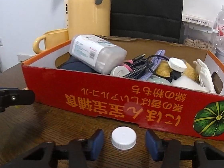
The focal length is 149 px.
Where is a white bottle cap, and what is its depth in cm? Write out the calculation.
Position in the image: (123, 137)
Edges: (111, 138), (136, 138)
Size in pixels = 136 - 111 = 25 px
Physical size ≈ 2.9 cm
Depth = focal length × physical size / size in pixels = 149 × 2.9 / 25 = 17.3 cm
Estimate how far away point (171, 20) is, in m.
0.417
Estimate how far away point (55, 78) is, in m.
0.181
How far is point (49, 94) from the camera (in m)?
0.203
